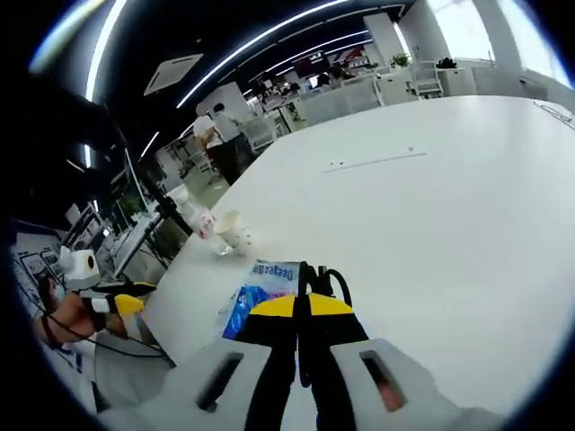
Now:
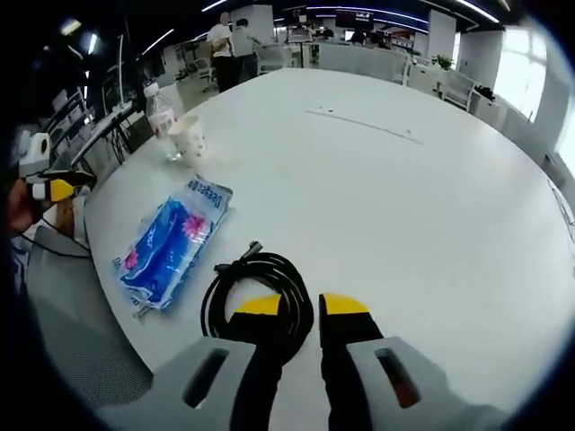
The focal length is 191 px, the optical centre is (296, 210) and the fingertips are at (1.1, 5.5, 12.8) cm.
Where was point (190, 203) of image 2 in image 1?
[267, 284]
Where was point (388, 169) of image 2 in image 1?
[410, 190]
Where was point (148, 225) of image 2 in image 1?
[229, 315]
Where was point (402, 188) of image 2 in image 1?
[428, 200]
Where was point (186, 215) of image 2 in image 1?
[266, 295]
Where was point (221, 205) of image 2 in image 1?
[294, 277]
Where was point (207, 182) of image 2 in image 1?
[272, 263]
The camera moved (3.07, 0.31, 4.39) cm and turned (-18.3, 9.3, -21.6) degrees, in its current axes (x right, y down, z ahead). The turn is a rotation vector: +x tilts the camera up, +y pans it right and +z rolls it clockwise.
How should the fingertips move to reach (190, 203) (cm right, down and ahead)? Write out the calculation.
Same point in image 1: (267, 284)
Lens distortion: too large to triangulate
Depth ≈ 24.3 cm
Right of the camera ≈ -15.1 cm
Down from the camera ≈ -1.1 cm
From the fingertips = (right, down, depth) - fingertips = (-15.1, -1.1, 24.3) - (1.1, 5.5, 12.8) = (-16.2, -6.6, 11.5) cm
Would the fingertips close on that exact spot? no
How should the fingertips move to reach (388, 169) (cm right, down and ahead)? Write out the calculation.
Same point in image 1: (410, 190)
Lens distortion: too large to triangulate
Depth ≈ 28.0 cm
Right of the camera ≈ 15.1 cm
Down from the camera ≈ -6.8 cm
From the fingertips = (right, down, depth) - fingertips = (15.1, -6.8, 28.0) - (1.1, 5.5, 12.8) = (14.0, -12.3, 15.2) cm
Would the fingertips close on that exact spot? no
